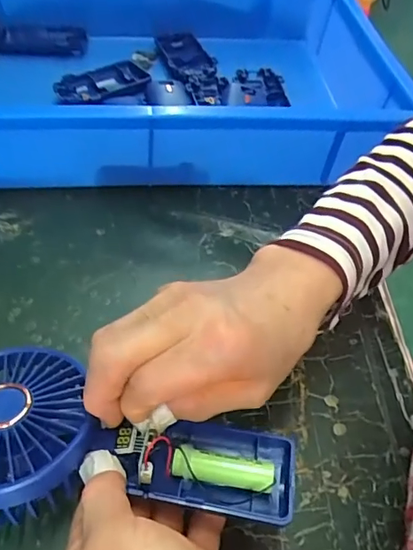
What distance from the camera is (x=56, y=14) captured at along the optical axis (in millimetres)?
552

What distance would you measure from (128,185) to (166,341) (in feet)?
0.778

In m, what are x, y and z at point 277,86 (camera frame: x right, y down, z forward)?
(0.073, -0.193, 0.524)

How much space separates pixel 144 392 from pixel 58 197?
0.250 m

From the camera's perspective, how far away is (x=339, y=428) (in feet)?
1.001

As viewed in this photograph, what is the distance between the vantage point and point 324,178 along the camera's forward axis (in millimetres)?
441

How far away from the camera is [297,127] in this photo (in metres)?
0.384

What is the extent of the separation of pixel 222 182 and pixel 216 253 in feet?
0.263

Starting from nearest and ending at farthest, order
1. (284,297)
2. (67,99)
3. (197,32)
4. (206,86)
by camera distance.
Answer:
(284,297), (67,99), (206,86), (197,32)

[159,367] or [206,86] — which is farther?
[206,86]

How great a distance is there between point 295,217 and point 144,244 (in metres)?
0.129

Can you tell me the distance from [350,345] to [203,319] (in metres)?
0.168

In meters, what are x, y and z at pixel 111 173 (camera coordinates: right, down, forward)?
(-0.078, -0.083, 0.409)

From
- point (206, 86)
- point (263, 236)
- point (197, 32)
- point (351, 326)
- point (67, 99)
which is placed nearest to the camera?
point (351, 326)

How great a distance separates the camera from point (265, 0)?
583 mm

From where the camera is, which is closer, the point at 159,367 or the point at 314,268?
the point at 159,367

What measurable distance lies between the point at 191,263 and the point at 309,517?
0.191 m

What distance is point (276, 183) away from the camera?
44.4 centimetres

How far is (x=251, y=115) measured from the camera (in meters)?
0.373

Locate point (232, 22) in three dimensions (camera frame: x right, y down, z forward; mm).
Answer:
(29, -288, 585)

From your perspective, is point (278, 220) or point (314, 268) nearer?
point (314, 268)

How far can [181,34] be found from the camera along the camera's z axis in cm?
57.7

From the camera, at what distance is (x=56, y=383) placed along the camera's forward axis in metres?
0.250
